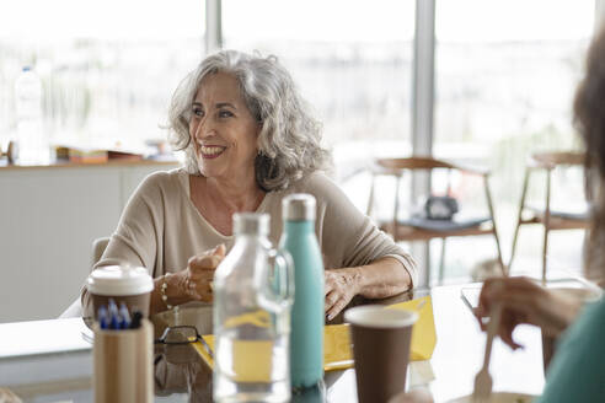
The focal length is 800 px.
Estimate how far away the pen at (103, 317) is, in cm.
96.1
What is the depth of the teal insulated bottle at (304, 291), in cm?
113.3
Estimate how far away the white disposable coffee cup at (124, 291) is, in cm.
116.5
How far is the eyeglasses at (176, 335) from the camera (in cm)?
143.0
